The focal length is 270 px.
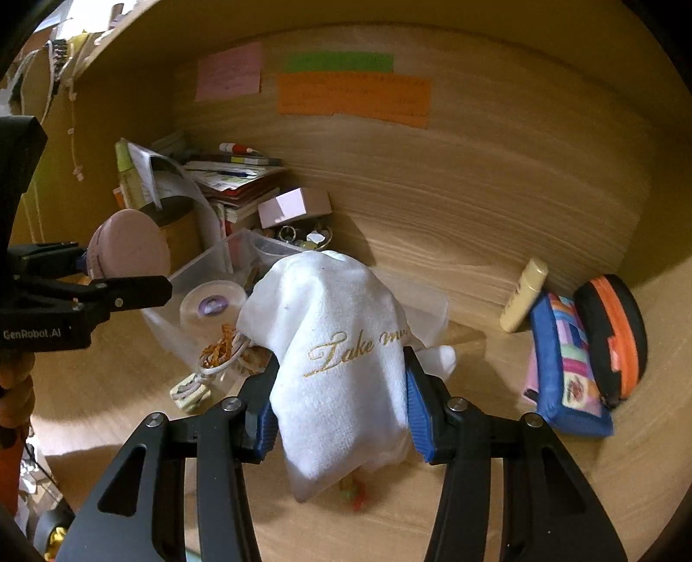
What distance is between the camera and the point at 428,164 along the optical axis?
0.283 m

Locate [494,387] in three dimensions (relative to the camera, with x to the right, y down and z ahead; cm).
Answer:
(16.6, 10.9, 24.1)

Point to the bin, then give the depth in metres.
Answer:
(203, 264), 0.265 metres

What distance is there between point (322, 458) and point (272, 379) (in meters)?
0.033

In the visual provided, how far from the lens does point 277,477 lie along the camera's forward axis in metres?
0.169

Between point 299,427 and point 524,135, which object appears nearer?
point 299,427

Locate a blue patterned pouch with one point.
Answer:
[567,363]

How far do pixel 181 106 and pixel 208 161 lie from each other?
0.189m

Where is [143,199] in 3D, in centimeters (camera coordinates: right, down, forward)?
(-29.0, -12.9, 29.7)

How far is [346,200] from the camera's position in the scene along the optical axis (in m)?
0.355

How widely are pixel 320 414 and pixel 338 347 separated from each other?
0.95 inches

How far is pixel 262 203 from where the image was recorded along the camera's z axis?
1.063 feet

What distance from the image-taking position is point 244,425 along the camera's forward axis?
0.231 ft

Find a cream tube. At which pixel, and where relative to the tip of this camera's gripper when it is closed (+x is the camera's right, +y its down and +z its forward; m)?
(523, 294), offset (0.216, -0.028, 0.135)

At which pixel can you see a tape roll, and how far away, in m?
[212,303], 0.223 m

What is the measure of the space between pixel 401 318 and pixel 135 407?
10.64 inches

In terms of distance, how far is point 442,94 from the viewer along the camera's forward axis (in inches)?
8.89

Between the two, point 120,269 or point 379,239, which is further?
point 379,239

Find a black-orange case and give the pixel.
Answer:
(614, 337)

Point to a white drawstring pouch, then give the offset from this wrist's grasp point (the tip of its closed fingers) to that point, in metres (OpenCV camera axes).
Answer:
(337, 337), offset (-0.002, -0.019, -0.038)

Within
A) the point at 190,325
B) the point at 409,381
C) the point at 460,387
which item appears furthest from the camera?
the point at 460,387

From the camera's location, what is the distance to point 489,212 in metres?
0.282

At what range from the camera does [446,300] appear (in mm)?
235
